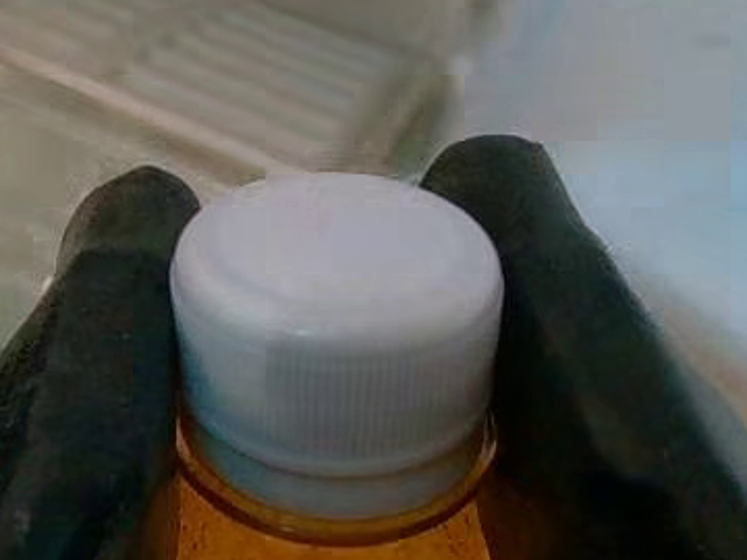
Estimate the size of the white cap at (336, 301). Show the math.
Physical size ≈ 3.2 cm
Endpoints: (336, 175), (336, 519)
Size in the image = 519 - 175 = 344 px
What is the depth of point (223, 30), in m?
0.482
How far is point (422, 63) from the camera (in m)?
0.521
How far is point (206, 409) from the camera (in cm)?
6.9
